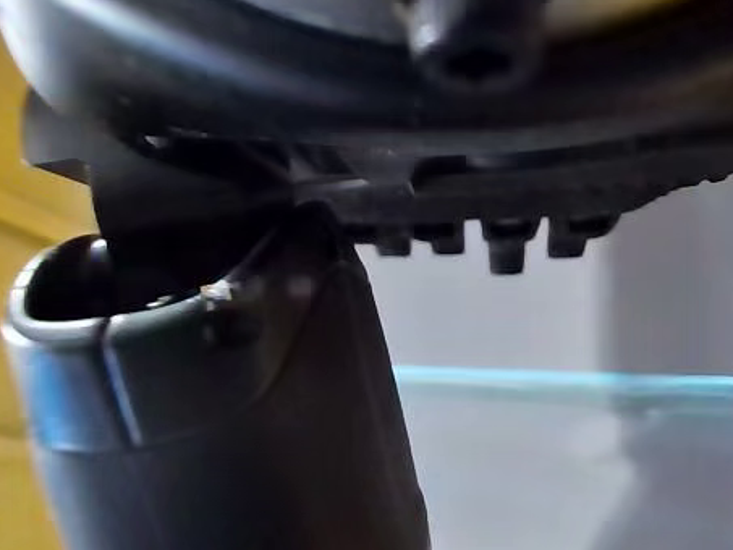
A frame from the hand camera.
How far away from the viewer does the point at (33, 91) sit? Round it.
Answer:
7 cm
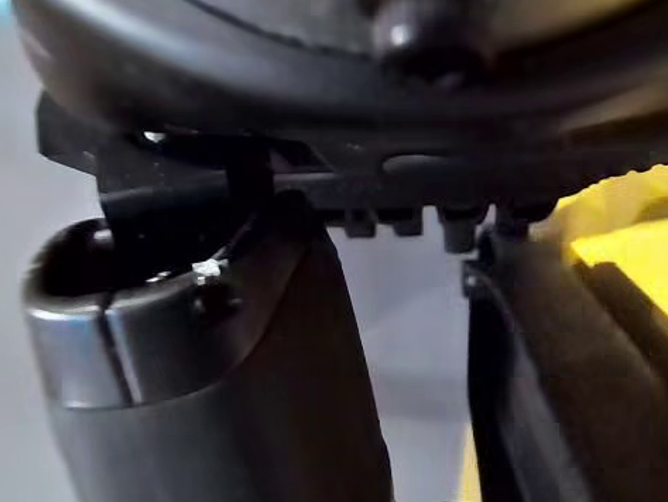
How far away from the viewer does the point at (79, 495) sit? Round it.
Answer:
7 cm
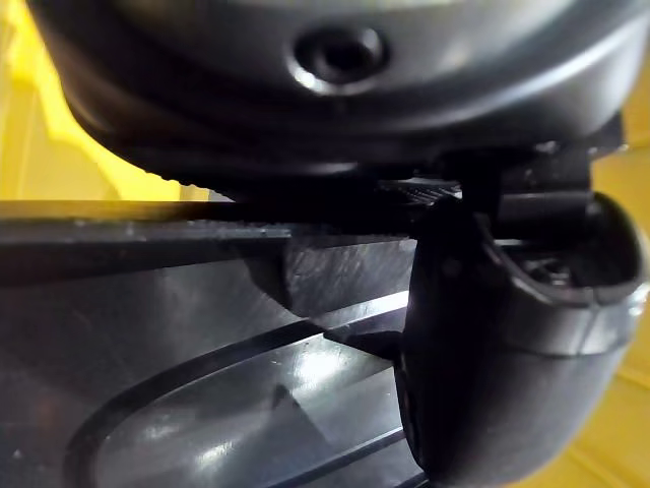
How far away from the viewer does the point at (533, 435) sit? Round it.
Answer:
6 cm
